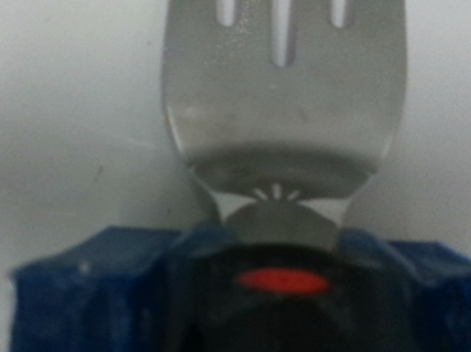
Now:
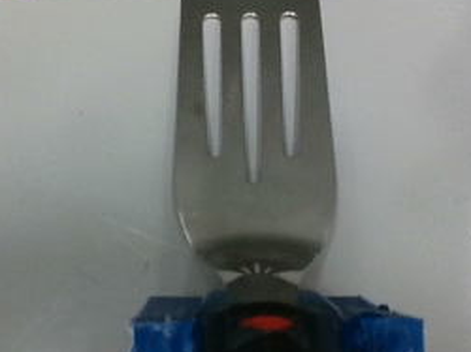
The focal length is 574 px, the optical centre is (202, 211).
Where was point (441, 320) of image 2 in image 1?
out of view
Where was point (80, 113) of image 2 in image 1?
out of view
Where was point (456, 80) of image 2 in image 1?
out of view
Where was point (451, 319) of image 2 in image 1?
out of view
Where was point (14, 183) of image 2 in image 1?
out of view
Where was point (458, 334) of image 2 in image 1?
out of view
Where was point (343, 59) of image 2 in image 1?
out of view
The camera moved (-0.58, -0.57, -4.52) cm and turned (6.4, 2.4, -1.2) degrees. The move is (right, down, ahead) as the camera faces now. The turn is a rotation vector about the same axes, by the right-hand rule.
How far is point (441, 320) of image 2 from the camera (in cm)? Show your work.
Same point in image 1: out of view, so can't triangulate
Depth by eye ≈ 14.1 cm
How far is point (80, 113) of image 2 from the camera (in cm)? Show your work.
Same point in image 1: out of view, so can't triangulate
Depth by eye ≈ 16.0 cm
